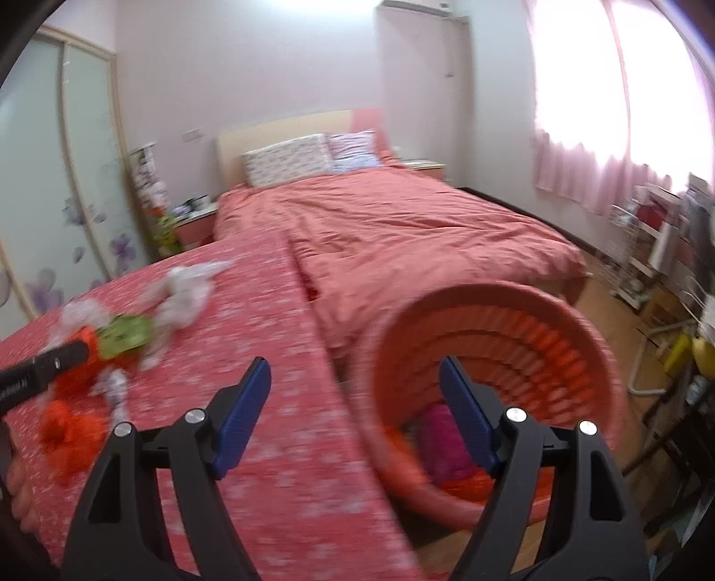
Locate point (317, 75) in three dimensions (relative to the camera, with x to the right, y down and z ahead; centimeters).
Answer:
(-34.1, -190.3, 183.2)

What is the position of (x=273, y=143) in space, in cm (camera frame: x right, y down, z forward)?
(-68.6, -124.0, 196.6)

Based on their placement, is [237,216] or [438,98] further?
[438,98]

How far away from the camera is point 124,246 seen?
5.050 ft

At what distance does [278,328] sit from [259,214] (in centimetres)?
138.3

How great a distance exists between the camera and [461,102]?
7.732 feet

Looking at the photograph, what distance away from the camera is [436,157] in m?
2.64

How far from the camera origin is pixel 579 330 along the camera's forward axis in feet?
0.76

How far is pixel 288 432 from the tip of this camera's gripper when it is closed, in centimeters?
9.5

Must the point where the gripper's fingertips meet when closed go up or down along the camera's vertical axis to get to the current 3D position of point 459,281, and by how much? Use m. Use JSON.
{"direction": "up", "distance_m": 0.050}

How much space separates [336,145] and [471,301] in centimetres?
217.4

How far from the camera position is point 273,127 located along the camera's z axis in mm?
1913

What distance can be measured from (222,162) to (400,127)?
170.4cm

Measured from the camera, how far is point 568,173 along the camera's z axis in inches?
63.16

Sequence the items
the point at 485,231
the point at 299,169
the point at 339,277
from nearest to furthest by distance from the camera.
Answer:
the point at 339,277 < the point at 485,231 < the point at 299,169

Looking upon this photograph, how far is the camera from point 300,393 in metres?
0.21

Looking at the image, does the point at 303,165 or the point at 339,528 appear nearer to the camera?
the point at 339,528

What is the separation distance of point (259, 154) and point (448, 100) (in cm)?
206.6

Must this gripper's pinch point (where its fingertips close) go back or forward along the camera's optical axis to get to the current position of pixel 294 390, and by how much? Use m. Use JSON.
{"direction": "forward", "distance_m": 0.080}

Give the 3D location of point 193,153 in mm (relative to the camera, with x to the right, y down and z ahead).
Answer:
(-1387, -1194, 1826)

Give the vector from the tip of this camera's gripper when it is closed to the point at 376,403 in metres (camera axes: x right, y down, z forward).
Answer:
(0.016, 0.056, 0.088)

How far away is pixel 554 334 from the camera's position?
0.27 meters

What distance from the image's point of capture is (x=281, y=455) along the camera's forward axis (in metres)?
0.16

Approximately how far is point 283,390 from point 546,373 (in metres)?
0.32

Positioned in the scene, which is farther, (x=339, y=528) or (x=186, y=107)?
(x=186, y=107)

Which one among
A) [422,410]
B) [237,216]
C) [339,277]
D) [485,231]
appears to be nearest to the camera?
[422,410]

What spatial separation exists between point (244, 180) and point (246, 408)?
2356 mm
